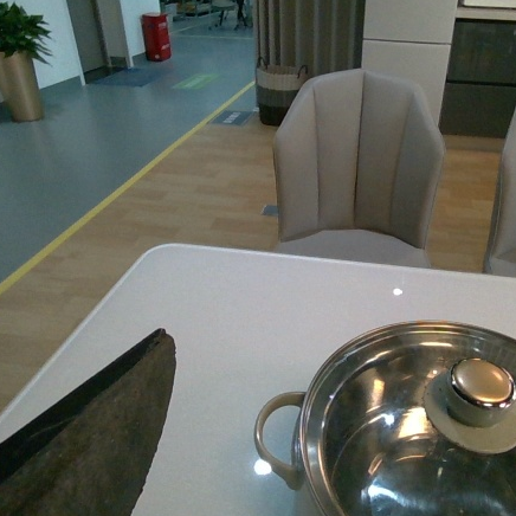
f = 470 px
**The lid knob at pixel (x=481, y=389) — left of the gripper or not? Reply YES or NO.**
NO

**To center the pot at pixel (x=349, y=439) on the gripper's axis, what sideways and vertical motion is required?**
right 1.4 cm and down 27.5 cm

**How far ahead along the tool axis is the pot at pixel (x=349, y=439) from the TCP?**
approximately 19.4 cm

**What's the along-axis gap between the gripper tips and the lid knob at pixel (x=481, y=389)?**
approximately 14.9 cm

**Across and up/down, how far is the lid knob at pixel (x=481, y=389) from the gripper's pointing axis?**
right 9.7 cm and down 16.8 cm

